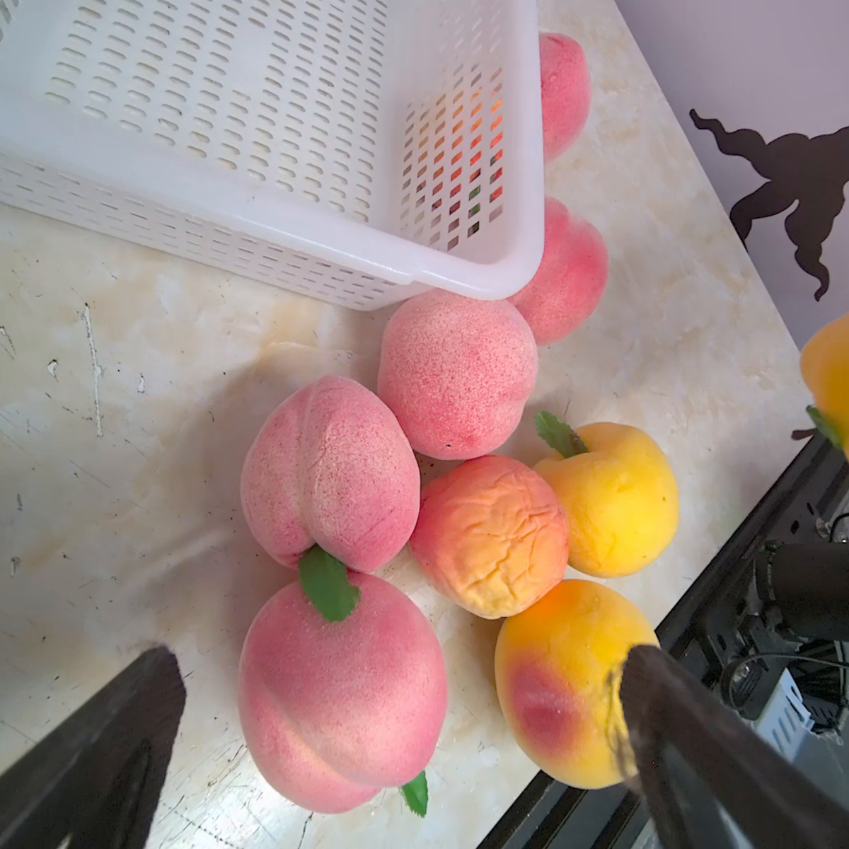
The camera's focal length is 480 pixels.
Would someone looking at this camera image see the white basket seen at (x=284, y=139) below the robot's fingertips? No.
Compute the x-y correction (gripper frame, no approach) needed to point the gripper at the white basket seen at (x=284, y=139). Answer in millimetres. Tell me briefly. Shift 65 mm to the left and 94 mm up.
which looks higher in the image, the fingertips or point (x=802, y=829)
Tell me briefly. In the image, the fingertips appear higher than point (x=802, y=829).
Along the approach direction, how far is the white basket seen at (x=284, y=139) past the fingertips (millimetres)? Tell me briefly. Roughly 255 mm.
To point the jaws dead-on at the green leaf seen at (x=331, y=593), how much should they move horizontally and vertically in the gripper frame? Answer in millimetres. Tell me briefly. You'd move 21 mm to the left and 36 mm down.
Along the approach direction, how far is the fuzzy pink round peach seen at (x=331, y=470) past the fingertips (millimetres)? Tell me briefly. Roughly 82 mm.
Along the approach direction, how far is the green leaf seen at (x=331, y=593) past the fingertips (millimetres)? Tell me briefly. Roughly 54 mm.
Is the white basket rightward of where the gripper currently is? No
